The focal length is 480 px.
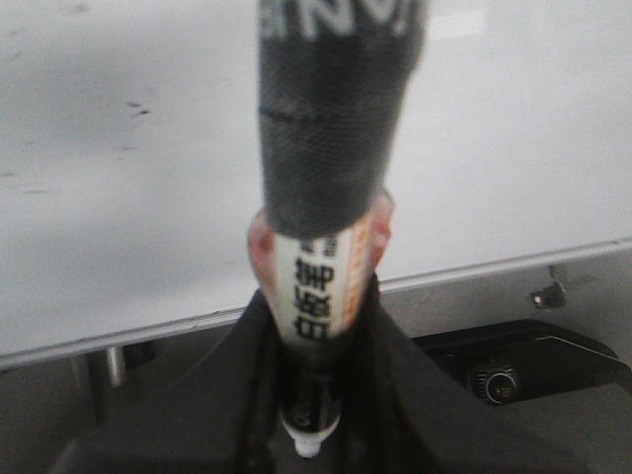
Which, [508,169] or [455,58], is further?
[508,169]

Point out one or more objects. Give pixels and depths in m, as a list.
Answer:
- marker [326,238]: 0.077 m

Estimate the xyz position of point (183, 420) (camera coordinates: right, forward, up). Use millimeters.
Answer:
(-18, 64, -27)

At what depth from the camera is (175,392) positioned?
7.2 cm

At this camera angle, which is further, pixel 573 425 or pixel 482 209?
pixel 573 425

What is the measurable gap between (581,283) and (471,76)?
3.498 feet

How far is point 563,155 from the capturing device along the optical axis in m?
0.23

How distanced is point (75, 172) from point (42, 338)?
15.5 centimetres

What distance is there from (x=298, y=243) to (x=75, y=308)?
9.48 inches

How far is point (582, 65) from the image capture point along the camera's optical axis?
0.597ft

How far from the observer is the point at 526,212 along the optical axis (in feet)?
0.85

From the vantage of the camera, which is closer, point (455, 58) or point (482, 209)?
point (455, 58)

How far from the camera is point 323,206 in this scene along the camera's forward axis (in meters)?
0.07

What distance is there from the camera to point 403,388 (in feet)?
0.25

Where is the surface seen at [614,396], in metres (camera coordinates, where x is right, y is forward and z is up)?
(0.494, 0.808, -0.301)

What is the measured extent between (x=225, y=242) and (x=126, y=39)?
119 mm

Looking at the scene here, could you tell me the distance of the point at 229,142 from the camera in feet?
0.62

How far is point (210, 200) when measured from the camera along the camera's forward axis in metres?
0.22
